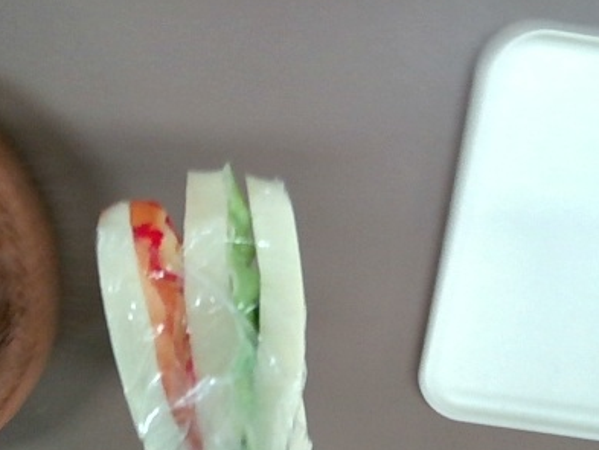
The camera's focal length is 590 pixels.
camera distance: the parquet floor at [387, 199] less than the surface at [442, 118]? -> Parquet floor not found
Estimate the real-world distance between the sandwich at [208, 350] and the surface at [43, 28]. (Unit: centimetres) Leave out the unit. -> 32.1
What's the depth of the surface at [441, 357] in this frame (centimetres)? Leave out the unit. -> 41.2
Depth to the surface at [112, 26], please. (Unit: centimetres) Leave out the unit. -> 38.0
